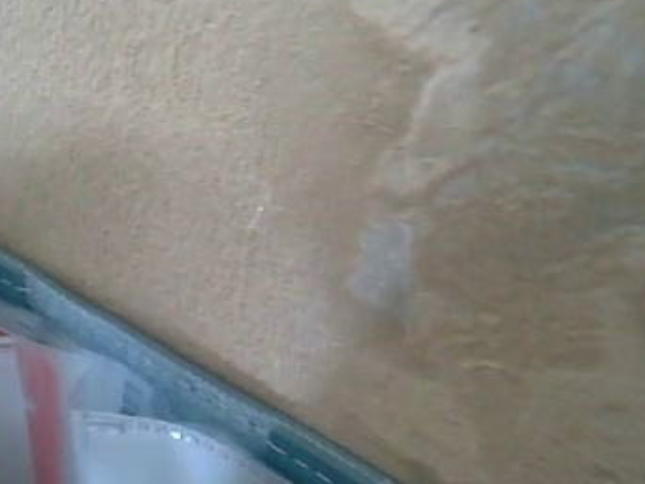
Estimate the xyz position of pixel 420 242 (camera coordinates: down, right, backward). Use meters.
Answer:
(0.000, 0.009, -0.069)

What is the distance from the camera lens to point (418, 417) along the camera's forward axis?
0.074 m

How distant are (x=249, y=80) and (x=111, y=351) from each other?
0.040m

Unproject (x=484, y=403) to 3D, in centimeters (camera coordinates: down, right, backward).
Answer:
(1.5, 1.5, -7.0)

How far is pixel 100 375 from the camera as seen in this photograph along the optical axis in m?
0.093

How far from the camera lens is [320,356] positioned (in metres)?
0.079

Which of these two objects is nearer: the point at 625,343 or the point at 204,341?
the point at 625,343

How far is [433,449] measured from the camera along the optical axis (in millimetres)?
74

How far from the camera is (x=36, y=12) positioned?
8.8cm

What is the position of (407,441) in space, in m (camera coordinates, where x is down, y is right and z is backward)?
(0.020, 0.009, -0.076)

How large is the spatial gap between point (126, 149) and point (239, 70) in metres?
0.019

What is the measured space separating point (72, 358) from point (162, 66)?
0.131 feet

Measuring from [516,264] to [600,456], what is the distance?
1.8 cm

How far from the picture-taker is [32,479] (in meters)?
0.100

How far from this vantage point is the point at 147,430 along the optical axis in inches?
3.50

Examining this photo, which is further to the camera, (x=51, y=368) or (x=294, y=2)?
(x=51, y=368)

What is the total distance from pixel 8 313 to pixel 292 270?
0.048 meters

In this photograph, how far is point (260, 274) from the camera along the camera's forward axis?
3.15 inches

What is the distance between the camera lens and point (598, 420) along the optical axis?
65mm
